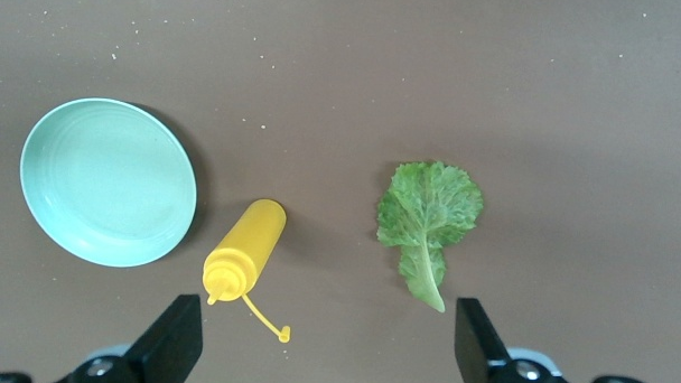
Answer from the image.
How far to the side of the end effector does the mint-green plate @ (108, 181) lie? [inches] No need to be exact.
left 11
My fingers vs the yellow squeeze bottle @ (235, 264): how far apart, left to right? [inches] No need to be exact.
left 4
Advance the TCP 8 in along its approach direction: would it remain short of the mint-green plate @ (108, 181)? (yes/no)
yes
How far is the yellow squeeze bottle @ (235, 264) beyond where the jaws currently end, along the gripper axis? [inches] No need to be exact.
7
